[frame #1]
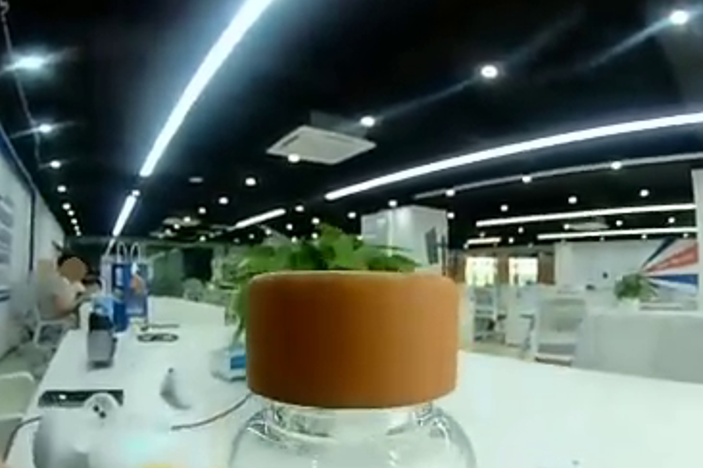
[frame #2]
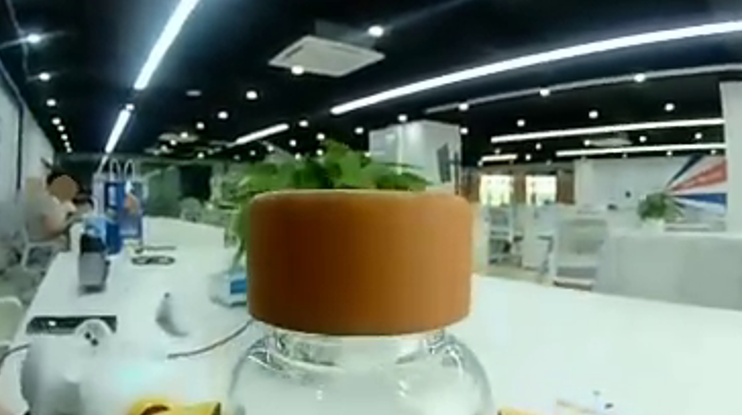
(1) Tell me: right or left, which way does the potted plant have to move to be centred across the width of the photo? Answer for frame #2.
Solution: Left.
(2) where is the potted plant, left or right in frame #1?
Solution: Right.
